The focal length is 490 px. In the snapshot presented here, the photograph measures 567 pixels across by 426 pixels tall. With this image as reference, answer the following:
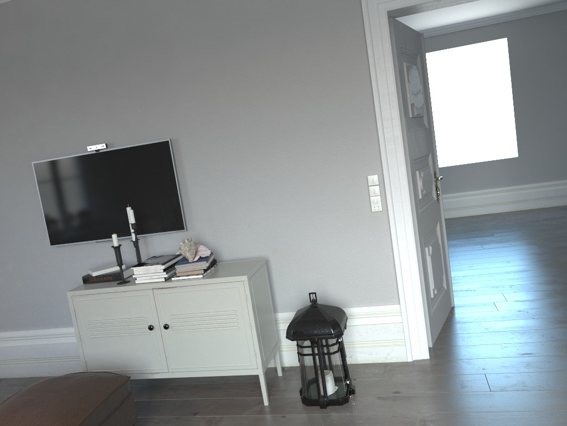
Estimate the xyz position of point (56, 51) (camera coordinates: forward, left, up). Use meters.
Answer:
(3.28, 1.52, 1.05)

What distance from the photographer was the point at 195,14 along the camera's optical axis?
9.94ft

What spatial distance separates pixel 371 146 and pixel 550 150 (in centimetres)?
517

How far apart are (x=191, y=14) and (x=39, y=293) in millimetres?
2279

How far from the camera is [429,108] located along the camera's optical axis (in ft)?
11.9

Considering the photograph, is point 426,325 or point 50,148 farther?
point 50,148

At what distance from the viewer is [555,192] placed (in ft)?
22.8

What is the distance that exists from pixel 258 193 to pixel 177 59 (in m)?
0.99

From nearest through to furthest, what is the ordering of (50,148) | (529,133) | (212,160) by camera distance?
1. (212,160)
2. (50,148)
3. (529,133)

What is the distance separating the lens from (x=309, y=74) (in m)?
2.93

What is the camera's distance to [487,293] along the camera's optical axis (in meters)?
3.96

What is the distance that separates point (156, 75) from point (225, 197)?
2.94 feet

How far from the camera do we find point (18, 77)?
3381 millimetres

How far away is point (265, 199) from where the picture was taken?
3.11 m

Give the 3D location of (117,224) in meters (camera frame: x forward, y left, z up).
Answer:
(3.34, 1.13, -0.10)

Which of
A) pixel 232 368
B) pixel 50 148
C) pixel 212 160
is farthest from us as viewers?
pixel 50 148

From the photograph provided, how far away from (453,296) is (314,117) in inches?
73.4

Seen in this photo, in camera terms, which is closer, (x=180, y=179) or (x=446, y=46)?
(x=180, y=179)

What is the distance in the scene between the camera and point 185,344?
9.22 ft

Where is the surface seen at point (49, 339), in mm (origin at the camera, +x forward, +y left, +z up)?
(3640, 1734, -962)

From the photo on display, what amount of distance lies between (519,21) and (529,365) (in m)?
5.61

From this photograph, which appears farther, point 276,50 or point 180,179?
point 180,179

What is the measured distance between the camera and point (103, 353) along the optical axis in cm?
295
